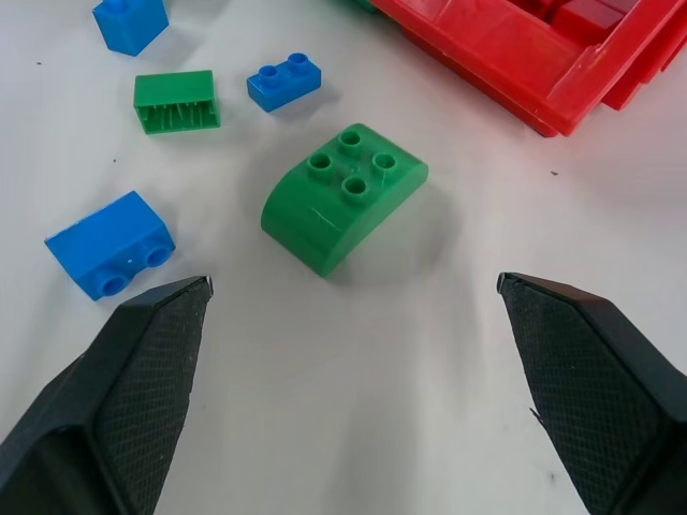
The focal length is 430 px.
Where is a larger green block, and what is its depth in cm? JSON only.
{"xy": [341, 192], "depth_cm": 14.8}
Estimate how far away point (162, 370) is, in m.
0.074
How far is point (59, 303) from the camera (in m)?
0.147
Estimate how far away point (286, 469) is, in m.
0.119
